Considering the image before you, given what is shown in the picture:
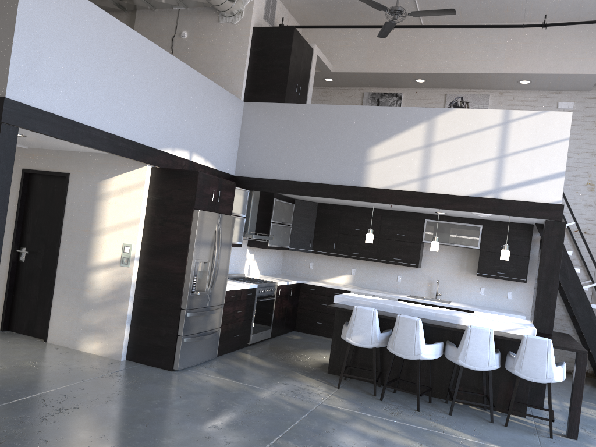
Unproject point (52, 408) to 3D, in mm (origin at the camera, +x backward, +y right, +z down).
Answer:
(-4128, -1962, 1414)

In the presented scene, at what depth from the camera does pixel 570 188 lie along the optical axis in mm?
8484

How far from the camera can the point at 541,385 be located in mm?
6022

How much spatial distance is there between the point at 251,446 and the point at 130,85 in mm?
3695

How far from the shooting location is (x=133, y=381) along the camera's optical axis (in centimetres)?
506

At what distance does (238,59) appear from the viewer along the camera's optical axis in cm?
767

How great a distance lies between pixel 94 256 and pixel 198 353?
163 centimetres

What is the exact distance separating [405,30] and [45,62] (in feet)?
20.5

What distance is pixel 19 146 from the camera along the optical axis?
6438mm

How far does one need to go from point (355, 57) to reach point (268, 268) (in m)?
4.00

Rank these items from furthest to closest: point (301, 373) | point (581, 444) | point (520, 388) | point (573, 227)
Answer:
point (573, 227), point (301, 373), point (520, 388), point (581, 444)

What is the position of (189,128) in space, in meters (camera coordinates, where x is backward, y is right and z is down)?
(-6.39, -1.34, -1.28)

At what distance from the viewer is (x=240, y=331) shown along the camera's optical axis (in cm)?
692

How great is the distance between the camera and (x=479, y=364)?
5240 mm

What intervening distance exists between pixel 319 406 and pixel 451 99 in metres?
6.34

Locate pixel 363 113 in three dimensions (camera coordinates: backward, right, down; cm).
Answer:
(-698, 89, -160)

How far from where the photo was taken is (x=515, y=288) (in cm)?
832

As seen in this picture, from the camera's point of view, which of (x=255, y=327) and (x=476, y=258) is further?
(x=476, y=258)

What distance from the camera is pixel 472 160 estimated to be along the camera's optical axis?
645 centimetres

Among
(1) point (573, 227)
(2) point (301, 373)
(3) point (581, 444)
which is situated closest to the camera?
(3) point (581, 444)

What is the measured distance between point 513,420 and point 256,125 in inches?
197

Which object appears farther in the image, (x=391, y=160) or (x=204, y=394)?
(x=391, y=160)

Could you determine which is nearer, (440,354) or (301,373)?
(440,354)
